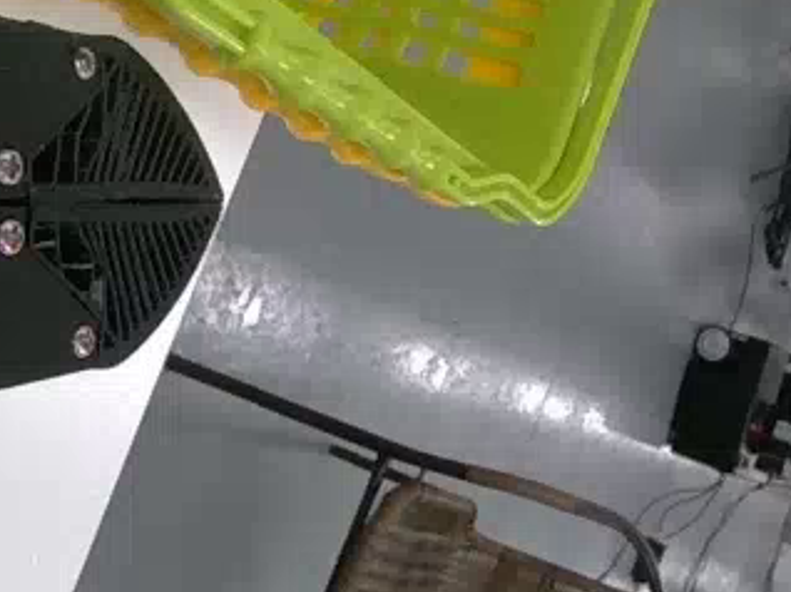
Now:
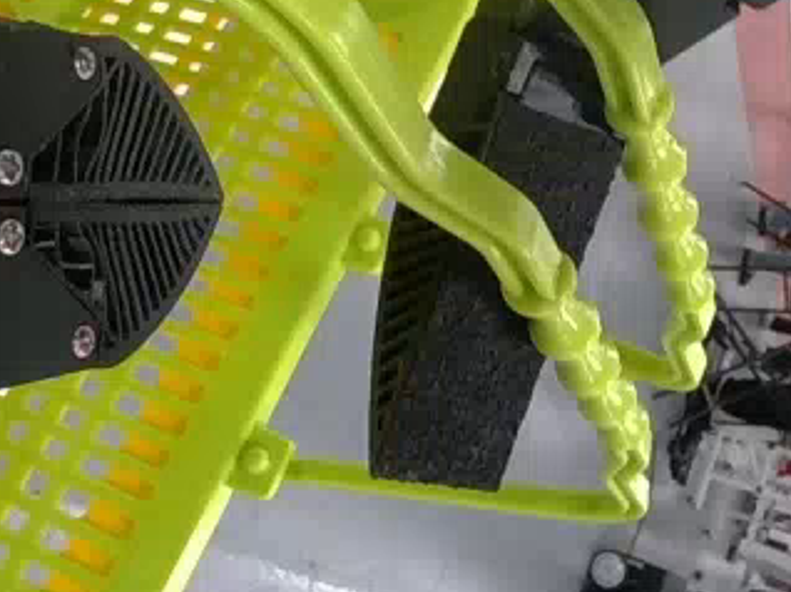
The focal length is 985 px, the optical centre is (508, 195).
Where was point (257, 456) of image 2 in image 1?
out of view
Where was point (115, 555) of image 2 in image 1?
out of view
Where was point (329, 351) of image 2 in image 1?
hidden
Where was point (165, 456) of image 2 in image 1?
out of view
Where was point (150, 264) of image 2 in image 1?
on the gripper
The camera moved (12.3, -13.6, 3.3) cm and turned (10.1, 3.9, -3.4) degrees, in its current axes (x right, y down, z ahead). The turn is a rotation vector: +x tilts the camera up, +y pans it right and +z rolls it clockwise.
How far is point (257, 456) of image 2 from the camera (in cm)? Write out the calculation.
Same point in image 1: out of view, so can't triangulate
Estimated depth: about 32.4 cm
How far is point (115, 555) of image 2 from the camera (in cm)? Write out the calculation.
Same point in image 1: out of view, so can't triangulate
Estimated depth: about 31.5 cm
